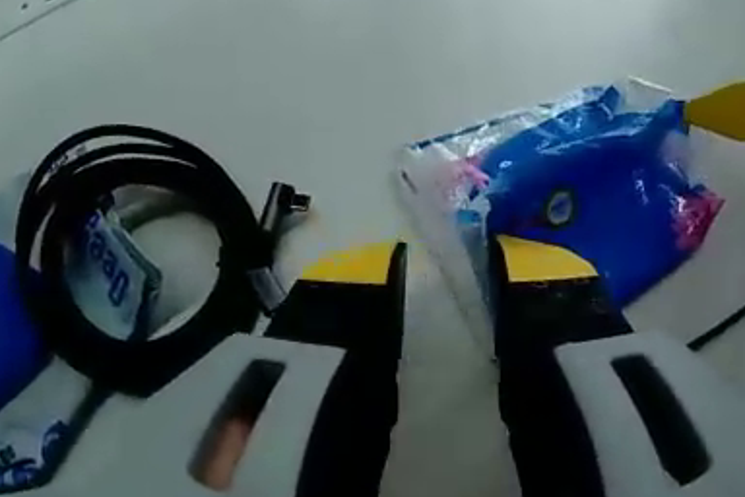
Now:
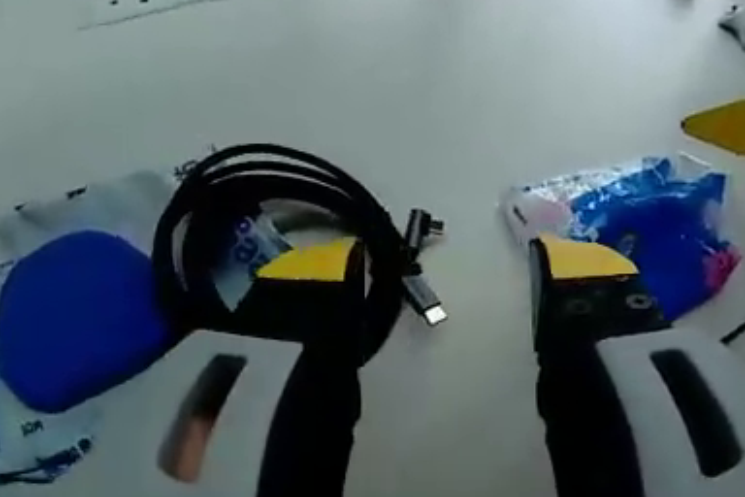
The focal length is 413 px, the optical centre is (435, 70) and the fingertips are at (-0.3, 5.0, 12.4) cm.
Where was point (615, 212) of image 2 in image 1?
[539, 164]
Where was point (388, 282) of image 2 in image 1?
[235, 276]
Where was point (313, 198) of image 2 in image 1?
[166, 182]
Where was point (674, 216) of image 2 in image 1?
[623, 160]
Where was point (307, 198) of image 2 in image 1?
[160, 182]
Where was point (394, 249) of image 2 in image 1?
[246, 235]
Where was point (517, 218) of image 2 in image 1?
[407, 185]
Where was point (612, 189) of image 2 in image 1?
[538, 134]
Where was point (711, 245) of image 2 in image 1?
[679, 192]
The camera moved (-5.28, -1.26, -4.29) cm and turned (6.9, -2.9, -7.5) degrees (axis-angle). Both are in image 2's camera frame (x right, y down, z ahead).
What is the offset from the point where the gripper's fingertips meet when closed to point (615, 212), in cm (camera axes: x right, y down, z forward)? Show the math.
Match in image 1: (539, 164)
Lens distortion: too large to triangulate
Estimated depth ≈ 17.2 cm
Right of the camera ≈ 8.5 cm
Down from the camera ≈ 6.7 cm
From the fingertips = (right, down, depth) − fingertips = (8.5, 6.7, 17.2) − (-0.3, 5.0, 12.4) = (8.8, 1.7, 4.8) cm
Between the fingers? no
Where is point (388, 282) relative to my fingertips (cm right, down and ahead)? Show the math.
Match in image 1: (235, 276)
Lens distortion: too large to triangulate
Estimated depth ≈ 15.6 cm
Right of the camera ≈ -1.9 cm
Down from the camera ≈ 8.9 cm
From the fingertips = (right, down, depth) − fingertips = (-1.9, 8.9, 15.6) − (-0.3, 5.0, 12.4) = (-1.6, 3.9, 3.2) cm
Between the fingers? no
